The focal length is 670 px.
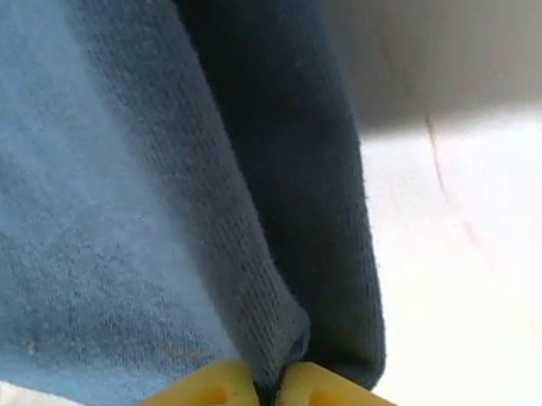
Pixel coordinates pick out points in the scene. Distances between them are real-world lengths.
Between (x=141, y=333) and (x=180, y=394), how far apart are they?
0.219ft

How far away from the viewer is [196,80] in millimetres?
88

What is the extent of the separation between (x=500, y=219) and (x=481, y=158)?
0.013 meters

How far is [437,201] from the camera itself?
0.115m

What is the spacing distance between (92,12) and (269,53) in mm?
25

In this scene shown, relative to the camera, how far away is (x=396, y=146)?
4.31 inches

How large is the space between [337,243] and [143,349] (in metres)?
0.061

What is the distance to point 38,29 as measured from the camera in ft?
0.355

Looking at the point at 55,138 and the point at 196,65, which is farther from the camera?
the point at 55,138

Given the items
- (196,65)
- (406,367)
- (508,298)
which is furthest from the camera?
(406,367)

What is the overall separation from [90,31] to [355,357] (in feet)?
0.217

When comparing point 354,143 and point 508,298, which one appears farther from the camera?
point 508,298

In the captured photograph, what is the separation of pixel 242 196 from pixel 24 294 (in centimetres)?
8.9

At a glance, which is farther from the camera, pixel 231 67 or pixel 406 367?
pixel 406 367

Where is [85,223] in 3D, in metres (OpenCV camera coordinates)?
(-0.038, 0.004, 0.138)

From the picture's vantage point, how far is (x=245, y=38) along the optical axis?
0.096 m

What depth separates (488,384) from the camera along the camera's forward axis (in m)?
0.148

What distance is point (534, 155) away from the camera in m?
0.098

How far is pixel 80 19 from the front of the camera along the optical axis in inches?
3.47

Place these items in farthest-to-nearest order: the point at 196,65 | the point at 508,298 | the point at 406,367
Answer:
the point at 406,367, the point at 508,298, the point at 196,65

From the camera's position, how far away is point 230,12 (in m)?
0.094

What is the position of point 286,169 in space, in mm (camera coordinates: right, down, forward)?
(2, -5, 104)

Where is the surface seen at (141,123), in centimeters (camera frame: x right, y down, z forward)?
(-1.8, -1.1, 9.1)
